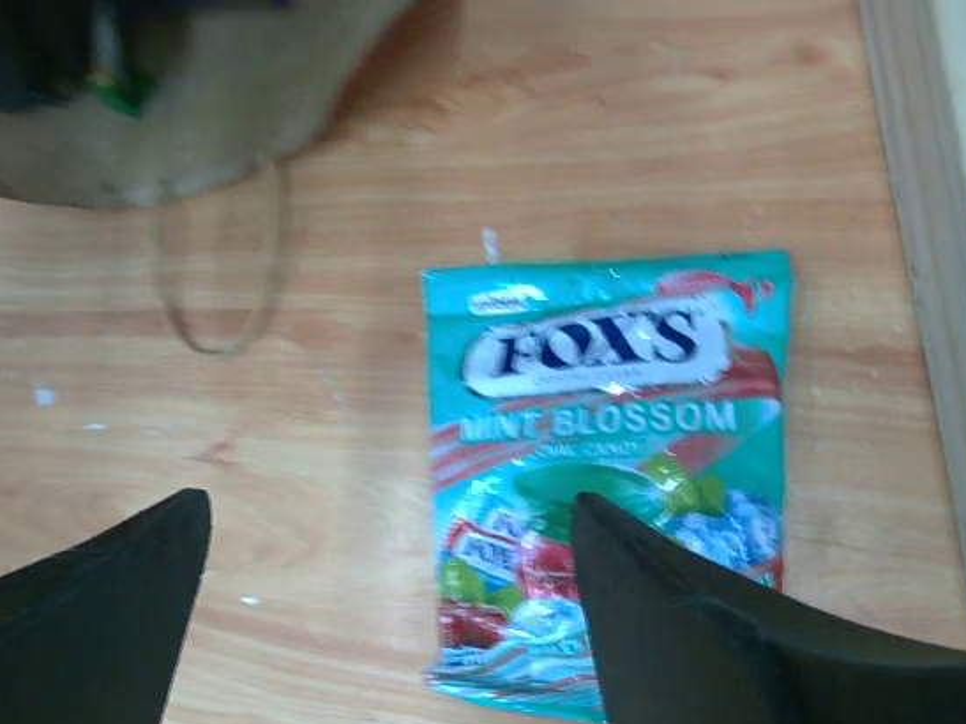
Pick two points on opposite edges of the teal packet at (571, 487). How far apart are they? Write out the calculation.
Physical span ≈ 12.2 cm
Endpoints: (432, 489), (782, 485)
Apparent span = sqrt((782 - 432)^2 + (489 - 485)^2) = 350 px
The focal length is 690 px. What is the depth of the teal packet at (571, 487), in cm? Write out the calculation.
Depth = focal length * physical span / apparent span = 690 * 12.2 / 350 = 24.1 cm
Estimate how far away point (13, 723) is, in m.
0.08
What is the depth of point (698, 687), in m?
0.09
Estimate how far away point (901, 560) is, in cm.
22.8
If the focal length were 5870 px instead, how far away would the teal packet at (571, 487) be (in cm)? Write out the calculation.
Depth = focal length * physical span / apparent span = 5870 * 12.2 / 350 = 204.6 cm
